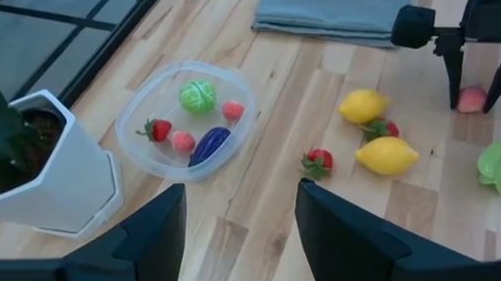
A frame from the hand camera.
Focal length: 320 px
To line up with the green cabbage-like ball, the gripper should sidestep left.
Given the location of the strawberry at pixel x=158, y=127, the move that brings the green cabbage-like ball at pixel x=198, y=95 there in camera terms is 54 millimetres left, 43 millimetres down and 2 millimetres forward.
